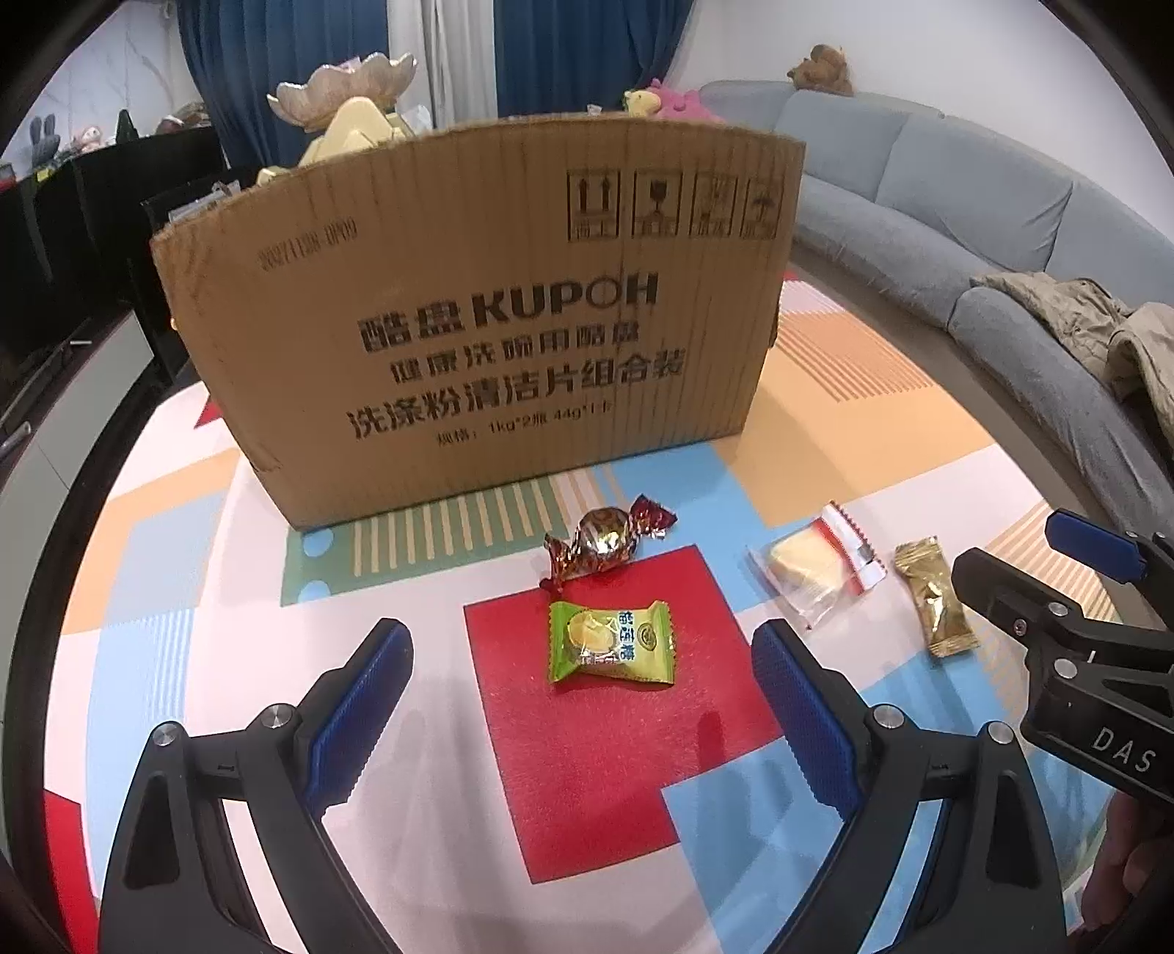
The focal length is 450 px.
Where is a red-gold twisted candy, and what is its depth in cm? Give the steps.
Position in the image: (602, 544)
Opposite edges: (598, 508), (620, 564)
Span in pixels = sqrt((620 - 598)**2 + (564 - 508)**2) = 60 px
Physical span ~ 2.3 cm
Distance = focal length * physical span / span in pixels = 450 * 2.3 / 60 = 17.2 cm
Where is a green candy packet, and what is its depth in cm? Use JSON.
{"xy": [613, 644], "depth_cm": 14.4}
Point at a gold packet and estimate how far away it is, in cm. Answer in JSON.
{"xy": [934, 596], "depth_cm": 15.1}
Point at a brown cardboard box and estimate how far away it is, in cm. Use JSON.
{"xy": [485, 309], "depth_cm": 13.9}
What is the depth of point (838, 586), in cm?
15.7
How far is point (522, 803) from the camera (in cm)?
12.0
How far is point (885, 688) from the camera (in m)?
0.14
